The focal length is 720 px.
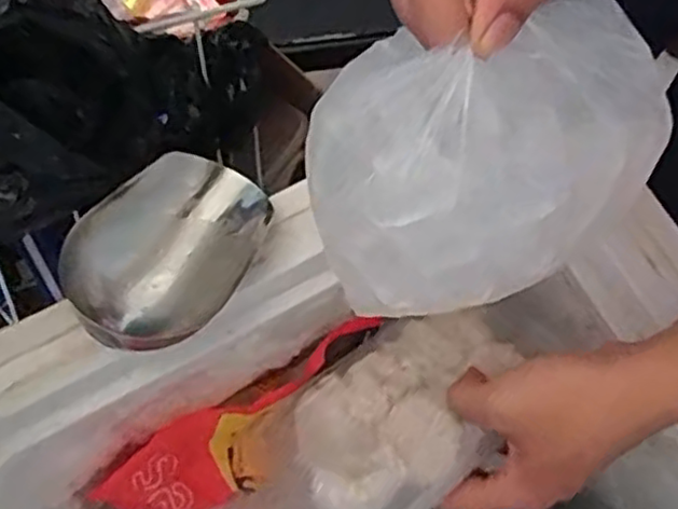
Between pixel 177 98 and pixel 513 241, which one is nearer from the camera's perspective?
pixel 513 241

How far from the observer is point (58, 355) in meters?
0.39

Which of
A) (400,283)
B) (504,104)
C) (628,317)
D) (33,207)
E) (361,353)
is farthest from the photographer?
(361,353)

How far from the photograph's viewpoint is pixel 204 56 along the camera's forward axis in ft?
1.54

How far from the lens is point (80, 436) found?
1.312 feet

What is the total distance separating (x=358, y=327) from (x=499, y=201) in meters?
0.21

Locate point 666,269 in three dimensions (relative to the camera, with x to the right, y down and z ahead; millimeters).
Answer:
(185, 8, 408)

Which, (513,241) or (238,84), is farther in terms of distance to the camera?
(238,84)

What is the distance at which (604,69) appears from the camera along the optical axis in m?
0.30

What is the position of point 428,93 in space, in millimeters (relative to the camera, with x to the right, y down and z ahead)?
(35, -62, 281)

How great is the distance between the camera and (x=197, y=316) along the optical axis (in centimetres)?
36.9

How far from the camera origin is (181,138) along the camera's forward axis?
17.53 inches

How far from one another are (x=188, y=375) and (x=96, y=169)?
131 mm

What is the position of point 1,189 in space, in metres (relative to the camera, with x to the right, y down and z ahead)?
(-0.161, -0.031, 0.346)

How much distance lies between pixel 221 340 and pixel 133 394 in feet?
0.19

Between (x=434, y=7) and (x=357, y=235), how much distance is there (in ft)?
0.33

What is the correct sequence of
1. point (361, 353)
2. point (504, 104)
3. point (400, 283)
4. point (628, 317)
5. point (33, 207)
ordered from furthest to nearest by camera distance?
point (361, 353) → point (628, 317) → point (33, 207) → point (400, 283) → point (504, 104)

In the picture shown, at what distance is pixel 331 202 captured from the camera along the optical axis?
0.32 meters

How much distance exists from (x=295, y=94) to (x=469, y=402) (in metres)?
0.30

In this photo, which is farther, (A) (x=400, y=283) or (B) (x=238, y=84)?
(B) (x=238, y=84)

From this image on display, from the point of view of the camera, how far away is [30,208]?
1.159 feet

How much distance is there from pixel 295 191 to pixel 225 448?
0.605 ft

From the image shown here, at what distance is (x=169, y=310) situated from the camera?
0.37m
